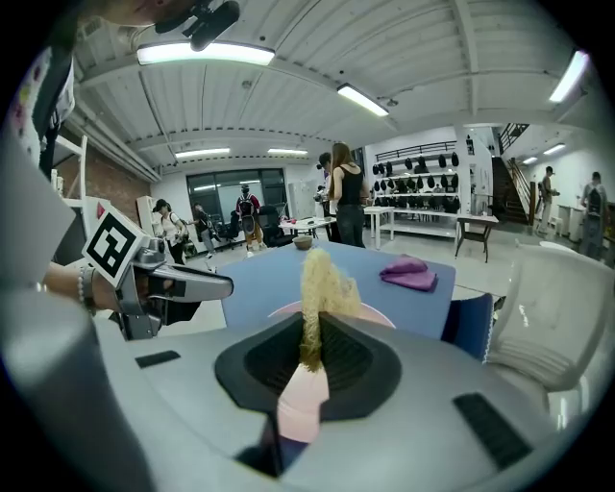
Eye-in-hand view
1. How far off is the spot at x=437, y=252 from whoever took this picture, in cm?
202 cm
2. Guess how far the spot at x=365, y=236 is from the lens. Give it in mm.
3320 mm
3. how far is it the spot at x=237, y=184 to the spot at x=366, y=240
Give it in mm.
4217 mm
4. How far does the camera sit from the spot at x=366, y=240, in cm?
305 cm
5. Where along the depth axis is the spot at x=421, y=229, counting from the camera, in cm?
271 cm
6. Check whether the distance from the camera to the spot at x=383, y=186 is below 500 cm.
yep
